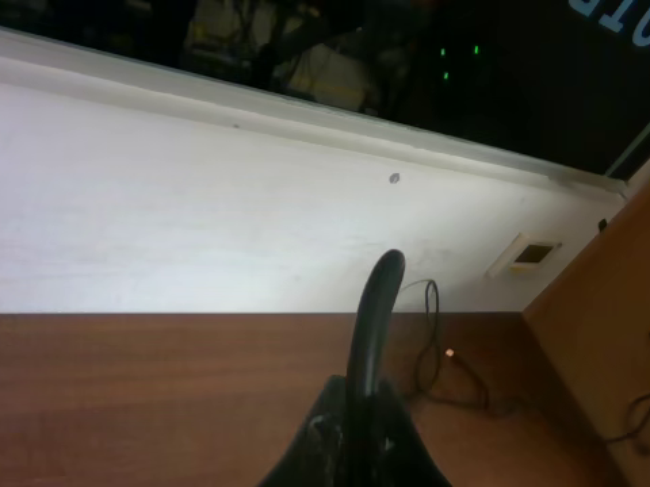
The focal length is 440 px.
Between the spot at pixel (484,332) and the spot at pixel (163,299), what's closest to the camera?
The spot at pixel (163,299).
Estimate how far from the lens the spot at pixel (473,340) is.
Roughly 962 mm.
Is the camera more than 400 mm away from the spot at pixel (195,64)? Answer yes or no.
Yes.
How far are the spot at pixel (473,340) and the spot at pixel (605,20) from each other?
Roughly 674 mm.
Depth of the spot at pixel (10,180) from the viewer?
Roughly 517 mm.
